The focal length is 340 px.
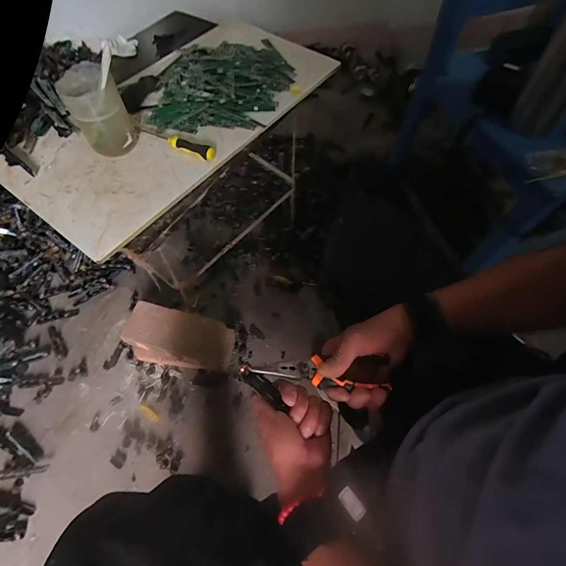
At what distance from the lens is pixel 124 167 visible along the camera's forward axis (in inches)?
20.95

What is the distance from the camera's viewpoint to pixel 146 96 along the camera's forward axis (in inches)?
24.48

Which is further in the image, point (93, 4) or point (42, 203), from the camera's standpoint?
point (93, 4)

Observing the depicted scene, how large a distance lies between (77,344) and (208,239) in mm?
421

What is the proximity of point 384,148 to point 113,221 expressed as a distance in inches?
33.99

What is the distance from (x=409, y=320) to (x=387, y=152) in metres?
0.81

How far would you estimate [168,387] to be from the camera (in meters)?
0.78

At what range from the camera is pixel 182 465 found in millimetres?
707

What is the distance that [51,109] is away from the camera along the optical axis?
0.57 m

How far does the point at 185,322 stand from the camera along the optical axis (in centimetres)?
77.7

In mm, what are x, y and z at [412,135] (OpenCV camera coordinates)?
(388, -442, 1027)

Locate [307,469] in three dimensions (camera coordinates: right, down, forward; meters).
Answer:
(0.024, 0.178, 0.328)

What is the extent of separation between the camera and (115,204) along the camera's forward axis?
0.50 meters

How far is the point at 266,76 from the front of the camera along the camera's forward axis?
61.0 centimetres

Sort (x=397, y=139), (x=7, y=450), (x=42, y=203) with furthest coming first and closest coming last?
(x=397, y=139), (x=7, y=450), (x=42, y=203)

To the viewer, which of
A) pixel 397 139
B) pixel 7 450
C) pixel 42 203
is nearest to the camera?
pixel 42 203

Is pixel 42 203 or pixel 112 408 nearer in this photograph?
pixel 42 203

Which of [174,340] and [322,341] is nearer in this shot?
[174,340]

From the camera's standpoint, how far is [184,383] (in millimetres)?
794

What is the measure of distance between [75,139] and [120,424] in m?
0.57

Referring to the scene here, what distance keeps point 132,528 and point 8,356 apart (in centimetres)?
71.7

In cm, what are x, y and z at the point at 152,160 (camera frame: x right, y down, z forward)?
(-20.7, -19.4, 54.1)

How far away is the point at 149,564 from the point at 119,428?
0.54 metres
